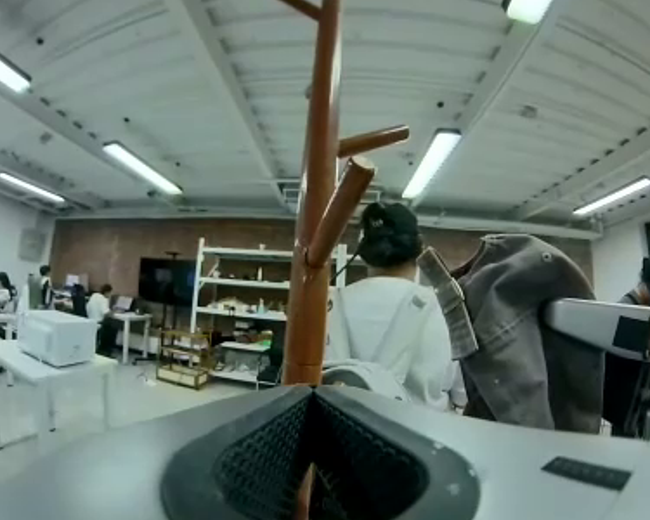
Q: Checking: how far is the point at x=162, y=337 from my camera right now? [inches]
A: It's roughly 130.3 inches from the lens.
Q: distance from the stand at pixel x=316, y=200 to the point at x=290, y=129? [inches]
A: It's about 98.3 inches.
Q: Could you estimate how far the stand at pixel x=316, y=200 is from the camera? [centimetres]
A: 20.6 centimetres or so.
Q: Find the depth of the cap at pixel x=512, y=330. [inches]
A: About 5.9 inches from the camera.
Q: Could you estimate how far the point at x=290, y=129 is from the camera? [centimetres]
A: Somewhere near 235.9 centimetres.
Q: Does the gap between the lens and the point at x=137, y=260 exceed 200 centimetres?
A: yes
